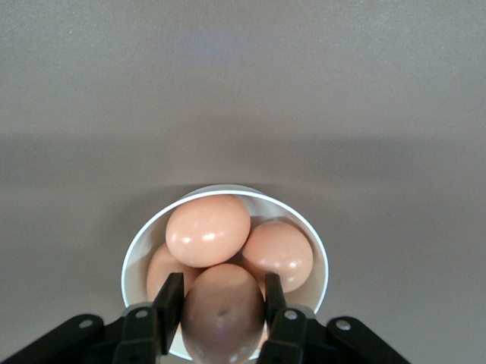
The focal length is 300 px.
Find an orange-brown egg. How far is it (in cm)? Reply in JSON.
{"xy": [208, 227], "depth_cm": 15.5}
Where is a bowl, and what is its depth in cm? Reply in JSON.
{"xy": [263, 208], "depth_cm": 19.1}
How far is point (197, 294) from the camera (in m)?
0.146
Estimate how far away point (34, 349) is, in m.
0.096
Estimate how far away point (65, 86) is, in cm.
16.9
